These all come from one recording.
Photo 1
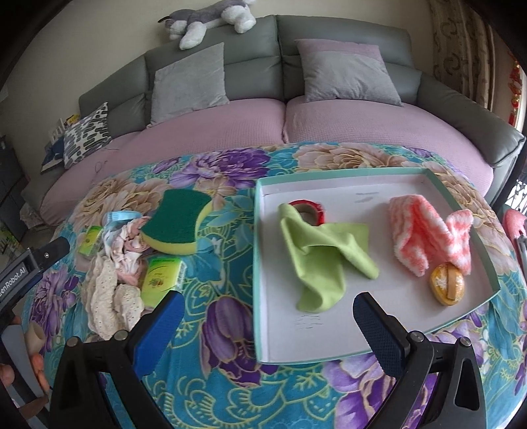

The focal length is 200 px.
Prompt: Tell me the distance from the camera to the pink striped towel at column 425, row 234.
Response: Around 18.5 cm.

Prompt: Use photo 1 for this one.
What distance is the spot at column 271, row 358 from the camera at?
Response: Around 16.0 cm.

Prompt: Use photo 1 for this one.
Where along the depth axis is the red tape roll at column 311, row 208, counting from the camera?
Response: Around 24.7 cm.

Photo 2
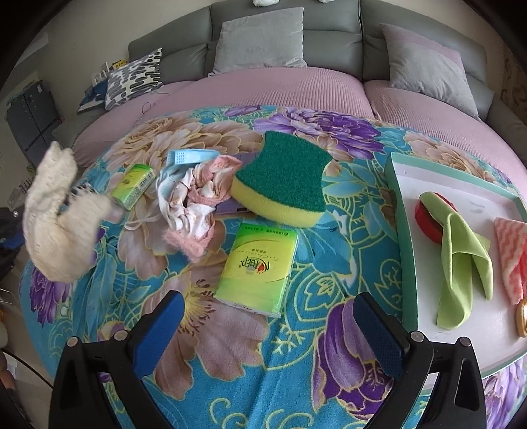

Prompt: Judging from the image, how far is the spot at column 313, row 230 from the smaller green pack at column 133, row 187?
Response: Around 22.5 cm.

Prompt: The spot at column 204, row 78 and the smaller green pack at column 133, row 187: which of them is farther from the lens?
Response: The spot at column 204, row 78.

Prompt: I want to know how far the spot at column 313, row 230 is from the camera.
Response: Around 17.4 cm.

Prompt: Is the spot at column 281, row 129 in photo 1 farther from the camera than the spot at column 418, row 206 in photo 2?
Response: Yes.

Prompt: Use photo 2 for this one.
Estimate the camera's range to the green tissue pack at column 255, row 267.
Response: Around 13.8 cm.

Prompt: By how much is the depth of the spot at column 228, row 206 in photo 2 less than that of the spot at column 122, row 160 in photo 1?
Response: 35.0 cm.

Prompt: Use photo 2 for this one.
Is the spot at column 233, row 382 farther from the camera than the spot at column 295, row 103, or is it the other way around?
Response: The spot at column 295, row 103.

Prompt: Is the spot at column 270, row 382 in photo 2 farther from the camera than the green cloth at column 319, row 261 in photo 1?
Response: No.

